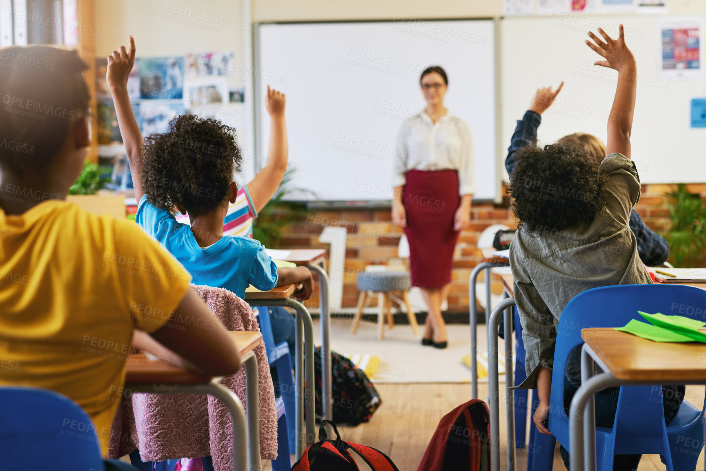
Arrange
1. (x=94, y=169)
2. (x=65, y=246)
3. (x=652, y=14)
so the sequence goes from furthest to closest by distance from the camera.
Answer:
(x=652, y=14) > (x=94, y=169) > (x=65, y=246)

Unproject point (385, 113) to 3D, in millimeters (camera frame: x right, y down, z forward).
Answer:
(238, -890, 4152)

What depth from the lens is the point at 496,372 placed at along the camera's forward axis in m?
1.75

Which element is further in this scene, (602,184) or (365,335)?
(365,335)

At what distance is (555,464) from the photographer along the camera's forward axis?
1981 millimetres

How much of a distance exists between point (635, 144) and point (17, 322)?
4.15m

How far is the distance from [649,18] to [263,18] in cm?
272

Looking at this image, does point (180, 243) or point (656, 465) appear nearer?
point (180, 243)

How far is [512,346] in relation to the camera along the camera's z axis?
1.79 meters

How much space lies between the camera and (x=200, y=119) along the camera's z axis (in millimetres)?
1426

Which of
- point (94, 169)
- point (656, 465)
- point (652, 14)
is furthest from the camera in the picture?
point (652, 14)

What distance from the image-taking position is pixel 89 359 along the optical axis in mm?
769

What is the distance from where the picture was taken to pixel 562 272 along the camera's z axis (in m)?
1.29

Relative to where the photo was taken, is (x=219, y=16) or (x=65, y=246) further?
(x=219, y=16)

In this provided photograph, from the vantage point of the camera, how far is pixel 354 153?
4.18 metres

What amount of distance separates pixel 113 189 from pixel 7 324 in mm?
3778

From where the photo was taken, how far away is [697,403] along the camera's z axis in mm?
2398

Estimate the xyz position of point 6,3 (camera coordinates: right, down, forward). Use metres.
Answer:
(-2.16, -1.44, 3.54)

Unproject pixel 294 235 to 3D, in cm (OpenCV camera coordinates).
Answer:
(-44, 0, 427)

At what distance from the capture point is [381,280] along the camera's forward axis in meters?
3.70

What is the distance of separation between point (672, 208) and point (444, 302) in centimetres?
173

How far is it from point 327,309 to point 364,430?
22.0 inches

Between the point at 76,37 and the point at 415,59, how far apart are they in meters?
2.39
